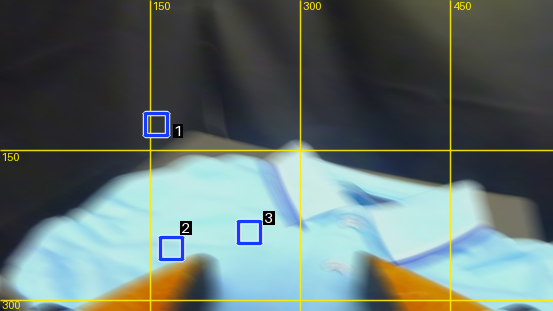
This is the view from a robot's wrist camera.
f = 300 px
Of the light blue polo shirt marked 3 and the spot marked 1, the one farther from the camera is the spot marked 1.
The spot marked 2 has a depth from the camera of nineteen centimetres.
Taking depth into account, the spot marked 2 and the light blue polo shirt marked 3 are five centimetres apart.
